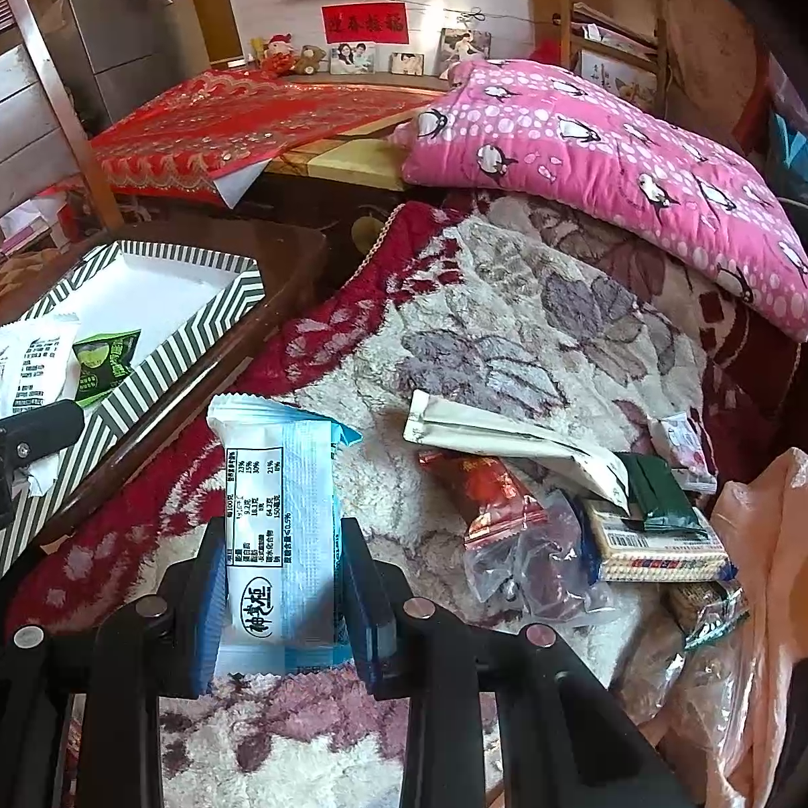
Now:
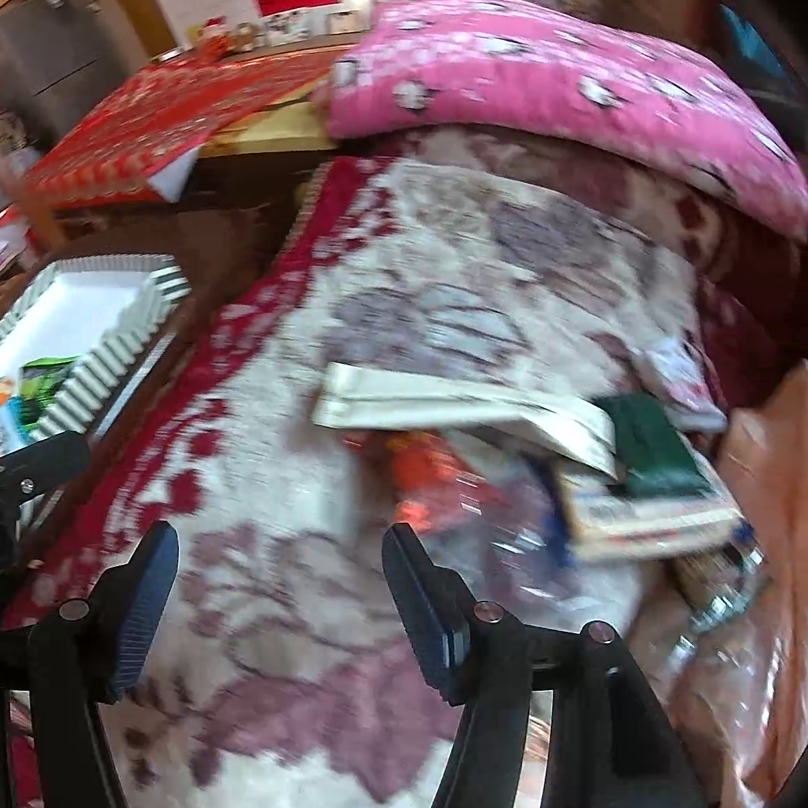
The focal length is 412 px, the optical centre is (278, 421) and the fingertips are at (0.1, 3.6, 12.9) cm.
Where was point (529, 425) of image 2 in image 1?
[575, 463]
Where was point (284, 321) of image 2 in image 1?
[359, 343]
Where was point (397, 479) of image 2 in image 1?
[468, 494]
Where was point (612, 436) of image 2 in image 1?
[628, 484]
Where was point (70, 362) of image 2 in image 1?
[129, 337]
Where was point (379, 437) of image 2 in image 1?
[449, 458]
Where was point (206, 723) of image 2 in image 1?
[261, 709]
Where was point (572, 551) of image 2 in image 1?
[600, 569]
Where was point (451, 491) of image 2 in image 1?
[514, 509]
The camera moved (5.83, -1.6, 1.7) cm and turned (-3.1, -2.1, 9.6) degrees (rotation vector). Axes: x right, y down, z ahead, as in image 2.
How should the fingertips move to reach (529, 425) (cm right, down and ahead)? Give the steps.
Match in image 1: (575, 463)
Lens distortion: too large to triangulate
Estimated depth ~ 16.2 cm
Right of the camera ~ 11.4 cm
Down from the camera ~ 0.2 cm
Offset = (right, down, depth) - fingertips = (11.4, 0.2, 16.2) - (0.1, 3.6, 12.9) = (11.3, -3.4, 3.3) cm
Is that point where the fingertips would close? no
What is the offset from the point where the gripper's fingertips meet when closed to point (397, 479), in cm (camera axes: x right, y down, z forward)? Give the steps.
Match in image 1: (468, 494)
Lens distortion: too large to triangulate
Estimated depth ~ 17.7 cm
Right of the camera ~ 5.3 cm
Down from the camera ~ 2.6 cm
Offset = (right, down, depth) - fingertips = (5.3, 2.6, 17.7) - (0.1, 3.6, 12.9) = (5.2, -1.0, 4.8) cm
Is that point where the fingertips would close? no
